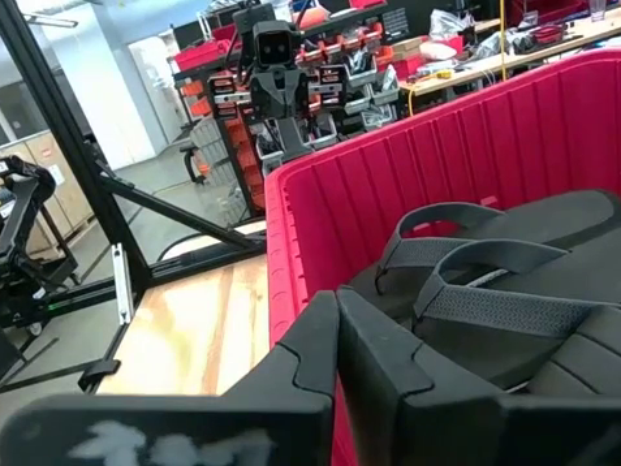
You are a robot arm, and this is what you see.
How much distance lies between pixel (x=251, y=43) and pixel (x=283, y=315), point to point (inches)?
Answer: approx 18.1 inches
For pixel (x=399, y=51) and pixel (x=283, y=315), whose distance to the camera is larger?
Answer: Farther: pixel (x=399, y=51)
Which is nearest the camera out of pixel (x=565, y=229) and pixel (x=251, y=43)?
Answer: Pixel (x=565, y=229) sits closer.
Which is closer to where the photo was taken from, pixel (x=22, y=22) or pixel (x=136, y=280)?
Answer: Going with pixel (x=22, y=22).
